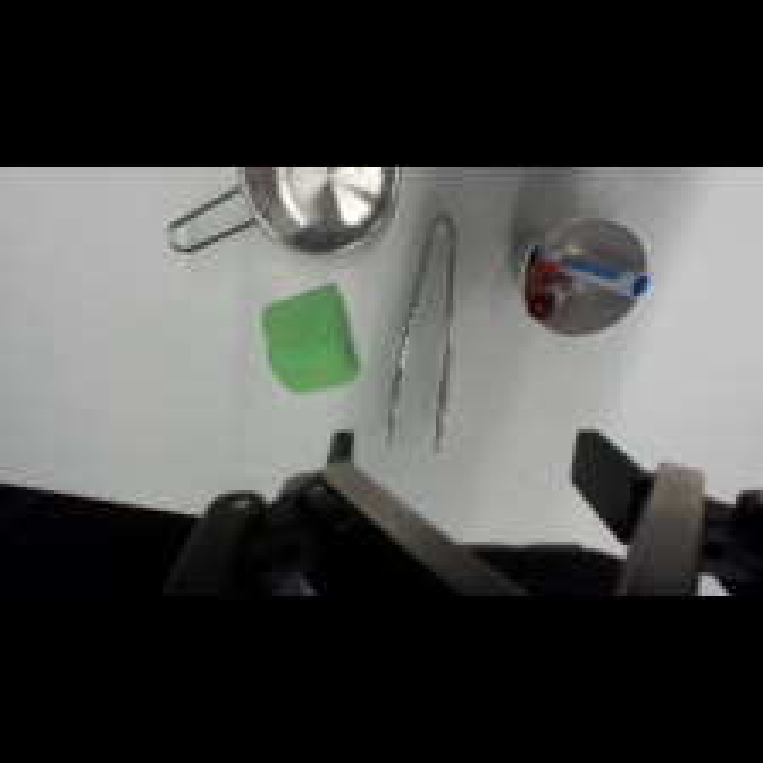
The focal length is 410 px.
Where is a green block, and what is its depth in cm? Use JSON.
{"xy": [311, 338], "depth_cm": 40.9}
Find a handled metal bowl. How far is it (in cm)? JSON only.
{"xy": [318, 202], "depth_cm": 39.5}
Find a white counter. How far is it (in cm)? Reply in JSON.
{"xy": [120, 359], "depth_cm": 47.4}
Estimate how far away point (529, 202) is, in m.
0.390
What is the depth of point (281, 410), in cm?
48.3
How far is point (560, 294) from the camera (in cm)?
33.0
